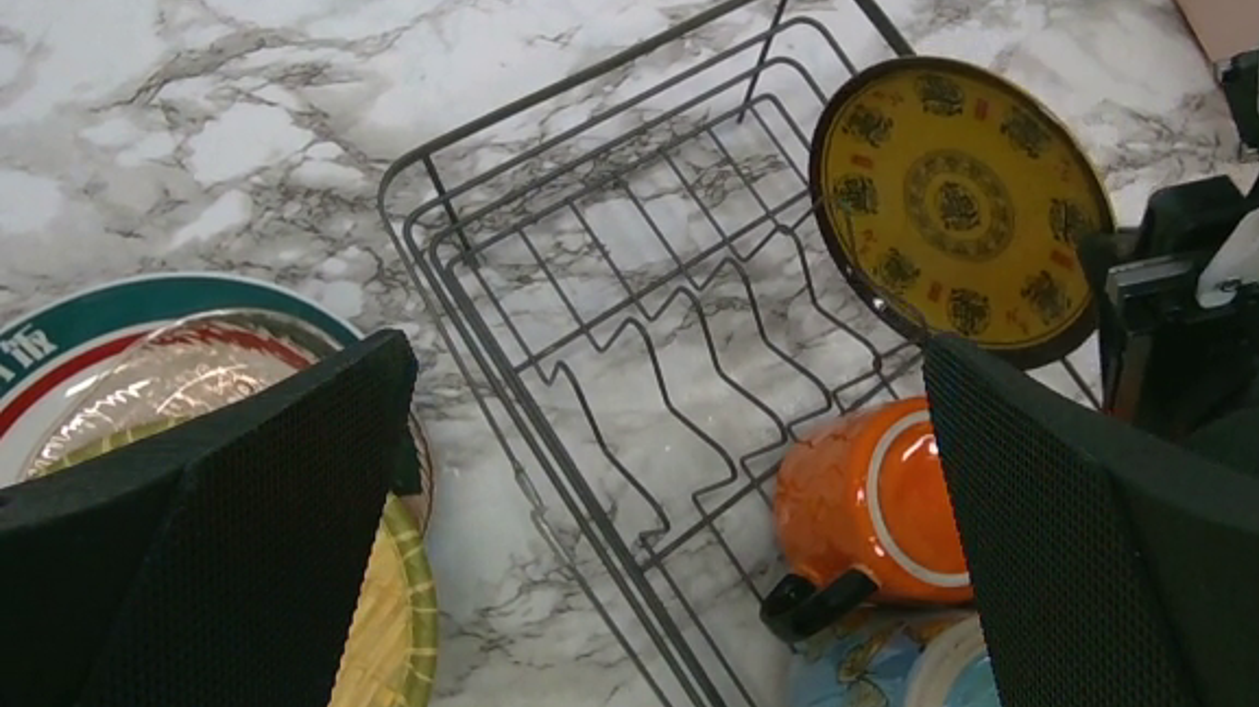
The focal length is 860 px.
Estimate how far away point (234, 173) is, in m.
0.43
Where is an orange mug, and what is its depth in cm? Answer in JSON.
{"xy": [865, 518], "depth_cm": 33.5}
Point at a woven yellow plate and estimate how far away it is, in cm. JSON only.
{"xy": [385, 679], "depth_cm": 32.7}
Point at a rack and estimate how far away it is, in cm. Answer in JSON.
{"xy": [651, 321], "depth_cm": 45.4}
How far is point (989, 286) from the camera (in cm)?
38.7
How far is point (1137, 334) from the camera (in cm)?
21.8
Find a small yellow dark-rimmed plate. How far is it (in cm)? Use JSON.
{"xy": [956, 195], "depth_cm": 38.2}
